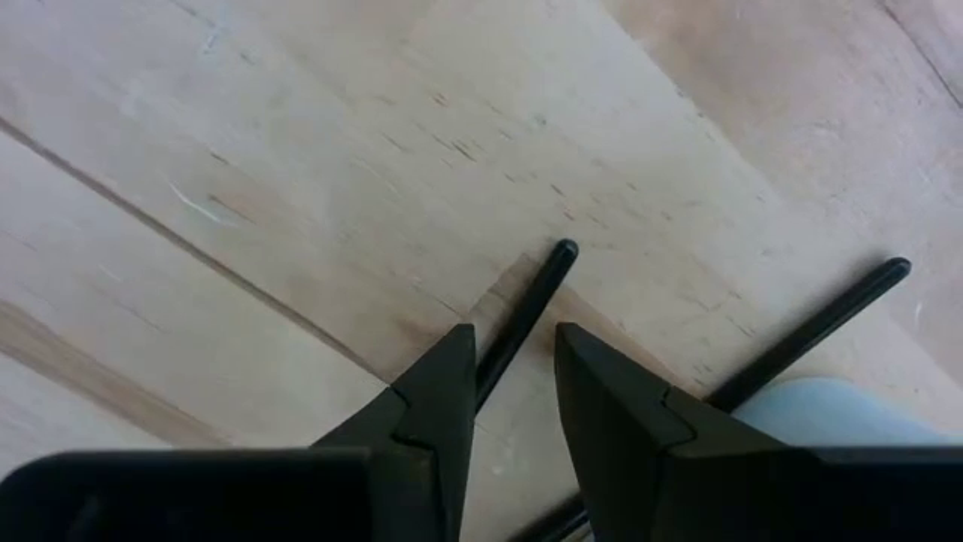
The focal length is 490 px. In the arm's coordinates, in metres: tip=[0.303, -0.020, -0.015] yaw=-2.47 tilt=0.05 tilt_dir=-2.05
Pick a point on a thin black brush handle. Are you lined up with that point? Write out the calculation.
Thin black brush handle: pixel (527, 318)
Spot straight below the gripper: (527, 350)
Gap right in the picture ~ -0.001 m
Gap up in the picture ~ 0.008 m
Picture right, in the arm's axes = (cos(yaw), sin(yaw)) = (cos(-2.47), sin(-2.47)) = (-0.783, -0.622)
Picture up, in the arm's axes = (-sin(yaw), cos(yaw)) = (0.622, -0.783)
Move = gap right * picture right + gap up * picture up = -0.001 * (-0.783, -0.622) + 0.008 * (0.622, -0.783) = (0.006, -0.006) m
Goal = tip + move = (0.303, -0.020) + (0.006, -0.006) = (0.309, -0.026) m
Distance to move = sqrt(0.006**2 + (-0.006)**2) = 0.008 m
Lined up (within 0.02 m)? 0.008 < 0.02, so yes
